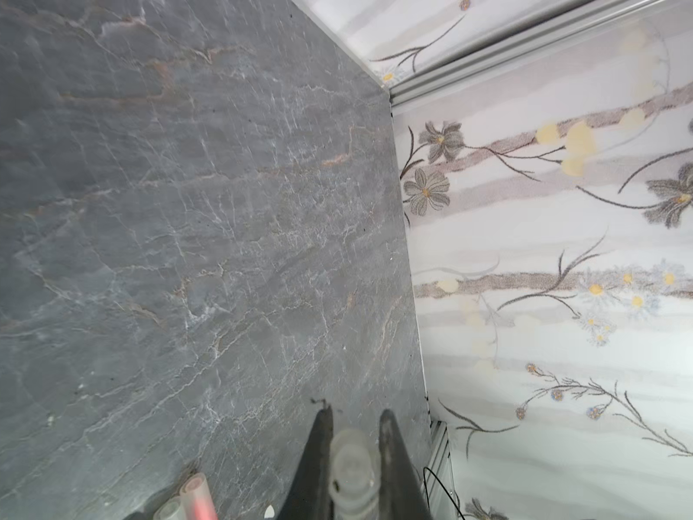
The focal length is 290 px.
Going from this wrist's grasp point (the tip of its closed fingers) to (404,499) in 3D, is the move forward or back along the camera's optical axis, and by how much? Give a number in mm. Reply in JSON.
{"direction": "back", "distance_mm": 36}

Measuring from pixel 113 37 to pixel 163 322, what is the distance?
6.56 inches

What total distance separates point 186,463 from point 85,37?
0.248 m

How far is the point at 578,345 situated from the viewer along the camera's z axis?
545 millimetres

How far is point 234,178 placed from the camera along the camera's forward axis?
0.809ft

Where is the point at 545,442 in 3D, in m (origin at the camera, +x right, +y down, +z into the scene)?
(0.414, 0.354, 0.594)

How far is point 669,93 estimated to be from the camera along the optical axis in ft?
1.453

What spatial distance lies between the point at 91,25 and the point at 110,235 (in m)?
0.114

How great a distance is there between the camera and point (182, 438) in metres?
0.193

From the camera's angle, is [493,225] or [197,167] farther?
[493,225]

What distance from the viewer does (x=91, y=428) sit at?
15.6cm

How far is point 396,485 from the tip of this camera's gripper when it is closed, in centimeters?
3.4

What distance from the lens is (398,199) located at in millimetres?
577

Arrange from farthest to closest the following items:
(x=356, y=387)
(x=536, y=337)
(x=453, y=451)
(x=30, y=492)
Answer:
(x=453, y=451) → (x=536, y=337) → (x=356, y=387) → (x=30, y=492)

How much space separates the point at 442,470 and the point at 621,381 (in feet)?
1.274

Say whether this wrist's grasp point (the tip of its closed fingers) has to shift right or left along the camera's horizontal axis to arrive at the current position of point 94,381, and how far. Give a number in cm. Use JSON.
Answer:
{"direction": "left", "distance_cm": 13.6}

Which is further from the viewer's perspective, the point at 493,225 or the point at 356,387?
the point at 493,225

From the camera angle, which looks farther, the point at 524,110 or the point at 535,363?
the point at 535,363

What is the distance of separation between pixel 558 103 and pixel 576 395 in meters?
0.521

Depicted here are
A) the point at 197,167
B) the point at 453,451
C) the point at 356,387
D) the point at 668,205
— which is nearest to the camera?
the point at 197,167

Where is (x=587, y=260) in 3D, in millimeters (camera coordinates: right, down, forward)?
(444, 1, 522)

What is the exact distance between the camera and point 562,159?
0.522 m

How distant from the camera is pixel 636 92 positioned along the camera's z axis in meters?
0.461

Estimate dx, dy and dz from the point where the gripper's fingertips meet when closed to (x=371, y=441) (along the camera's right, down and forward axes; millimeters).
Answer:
(33, 183, 304)

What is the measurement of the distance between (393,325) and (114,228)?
16.24 inches

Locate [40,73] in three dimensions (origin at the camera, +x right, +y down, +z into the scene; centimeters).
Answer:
(-15.5, -8.8, 15.0)

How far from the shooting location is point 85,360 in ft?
0.512
